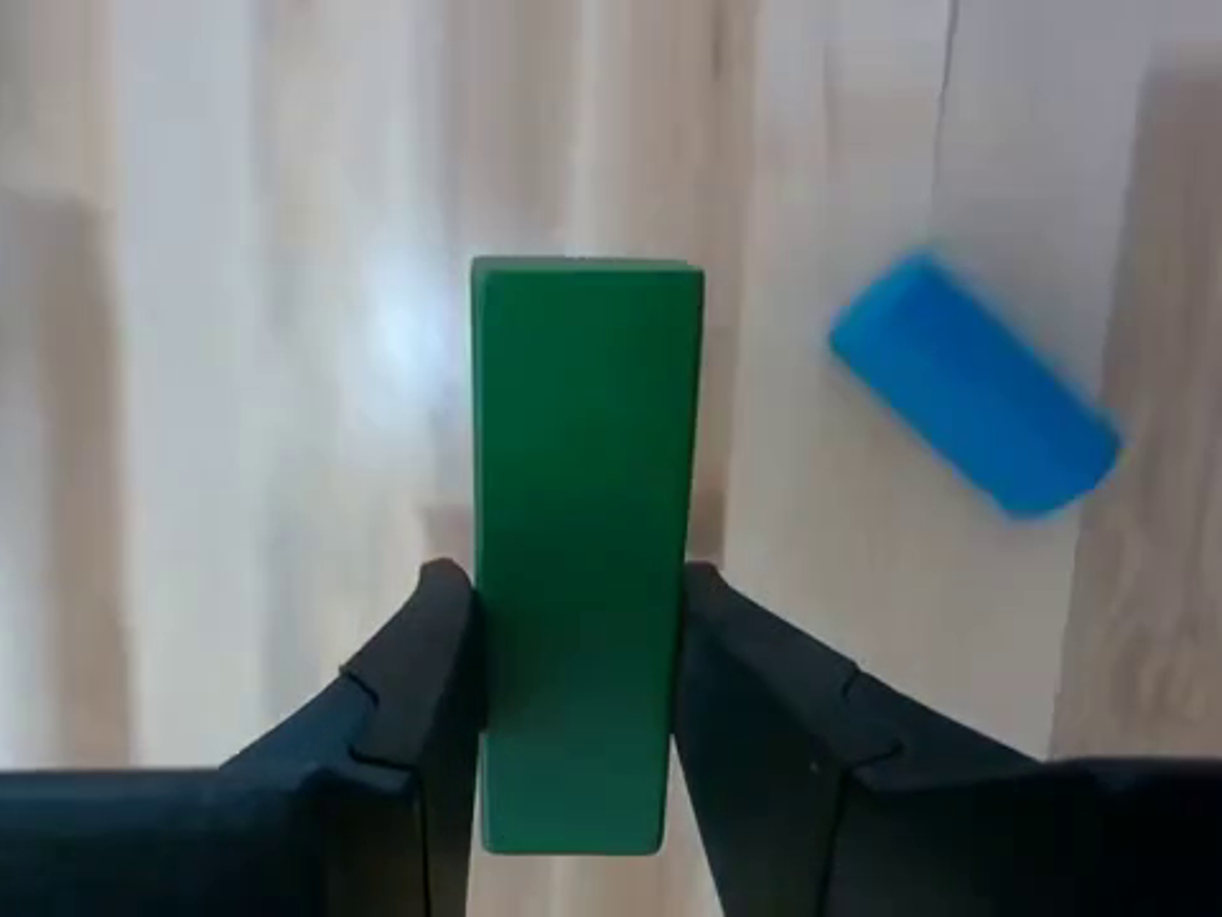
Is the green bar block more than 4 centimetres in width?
No

